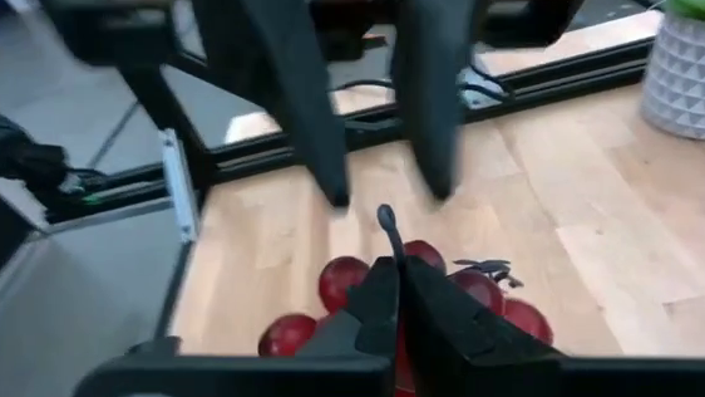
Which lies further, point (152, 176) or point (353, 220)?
point (152, 176)

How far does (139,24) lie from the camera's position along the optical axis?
132 millimetres

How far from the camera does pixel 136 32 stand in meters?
0.135

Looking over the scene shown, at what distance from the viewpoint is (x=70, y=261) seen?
193.7cm

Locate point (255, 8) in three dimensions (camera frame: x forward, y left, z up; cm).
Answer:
(10.2, 2.4, 4.8)

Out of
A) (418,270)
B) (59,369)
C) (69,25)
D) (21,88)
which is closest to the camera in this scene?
(418,270)

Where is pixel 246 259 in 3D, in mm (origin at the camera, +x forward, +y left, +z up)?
(485, 127, -73)

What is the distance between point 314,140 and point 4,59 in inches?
250.54

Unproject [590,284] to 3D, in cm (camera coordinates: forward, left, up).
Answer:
(35.5, -21.1, -7.6)

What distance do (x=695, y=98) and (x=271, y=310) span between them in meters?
0.490

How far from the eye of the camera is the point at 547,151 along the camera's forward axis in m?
0.487

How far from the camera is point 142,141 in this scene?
104.19 inches

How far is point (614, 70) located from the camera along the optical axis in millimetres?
535

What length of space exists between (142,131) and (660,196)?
295.5 centimetres

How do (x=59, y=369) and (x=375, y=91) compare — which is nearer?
(x=375, y=91)

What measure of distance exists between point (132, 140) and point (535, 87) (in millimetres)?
2749

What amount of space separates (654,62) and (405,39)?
0.465 metres

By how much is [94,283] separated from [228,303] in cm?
169.6

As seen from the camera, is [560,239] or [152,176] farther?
[152,176]

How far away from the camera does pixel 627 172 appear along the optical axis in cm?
43.2

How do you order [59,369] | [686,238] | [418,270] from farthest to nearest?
[59,369] → [686,238] → [418,270]

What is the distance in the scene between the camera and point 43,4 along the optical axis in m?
0.116

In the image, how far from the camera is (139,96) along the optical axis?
50.7 cm
